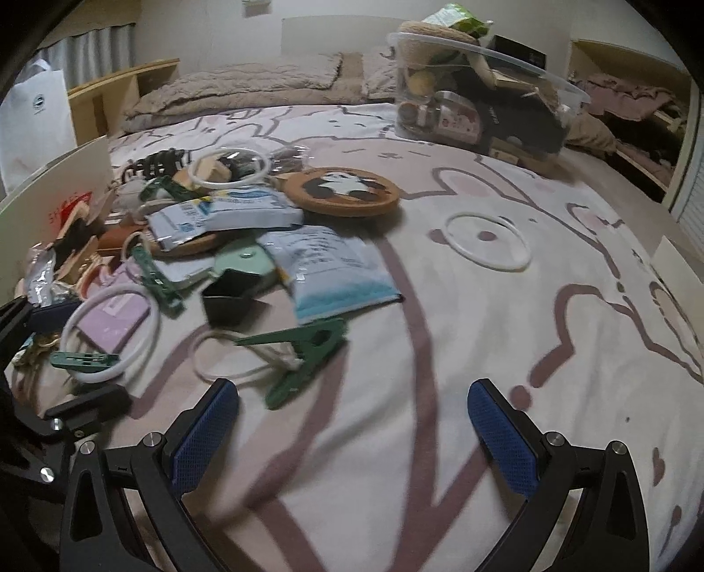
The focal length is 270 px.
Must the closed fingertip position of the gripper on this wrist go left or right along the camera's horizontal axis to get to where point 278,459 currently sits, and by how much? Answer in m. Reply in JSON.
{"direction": "left", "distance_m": 0.030}

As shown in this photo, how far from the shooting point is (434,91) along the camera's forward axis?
0.356 m

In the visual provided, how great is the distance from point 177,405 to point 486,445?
134 mm

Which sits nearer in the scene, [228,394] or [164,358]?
[228,394]

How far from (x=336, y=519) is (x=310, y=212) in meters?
0.185

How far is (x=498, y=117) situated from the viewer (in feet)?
1.114

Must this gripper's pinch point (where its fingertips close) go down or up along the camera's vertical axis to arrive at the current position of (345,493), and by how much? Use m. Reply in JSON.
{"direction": "down", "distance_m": 0.032}

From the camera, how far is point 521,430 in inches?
2.64

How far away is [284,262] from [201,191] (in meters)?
0.138

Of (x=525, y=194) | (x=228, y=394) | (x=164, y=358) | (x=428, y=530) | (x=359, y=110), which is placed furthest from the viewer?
(x=359, y=110)

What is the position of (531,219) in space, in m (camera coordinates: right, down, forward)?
(0.189, -0.089, 0.235)

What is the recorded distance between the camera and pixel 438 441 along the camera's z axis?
9.3cm

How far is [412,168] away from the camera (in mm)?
308

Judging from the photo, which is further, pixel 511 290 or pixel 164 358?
pixel 511 290

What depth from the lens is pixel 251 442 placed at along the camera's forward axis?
9.2 centimetres

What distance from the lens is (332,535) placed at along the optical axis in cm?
6.8

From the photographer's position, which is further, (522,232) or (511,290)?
(522,232)

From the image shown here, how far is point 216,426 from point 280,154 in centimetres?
26.0

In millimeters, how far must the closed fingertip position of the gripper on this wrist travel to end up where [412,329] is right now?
37

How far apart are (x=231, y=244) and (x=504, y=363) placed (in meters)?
0.183

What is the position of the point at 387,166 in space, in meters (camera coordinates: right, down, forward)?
(0.042, -0.172, 0.311)

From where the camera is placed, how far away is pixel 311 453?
90 mm

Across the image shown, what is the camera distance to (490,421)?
84 millimetres

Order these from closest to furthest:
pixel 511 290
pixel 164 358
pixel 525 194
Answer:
1. pixel 164 358
2. pixel 511 290
3. pixel 525 194

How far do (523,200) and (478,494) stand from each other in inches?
12.63

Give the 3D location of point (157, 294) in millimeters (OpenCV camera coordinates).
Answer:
(-129, -5, 143)

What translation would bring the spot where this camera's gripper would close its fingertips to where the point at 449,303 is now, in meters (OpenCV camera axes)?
(0.054, -0.036, 0.021)
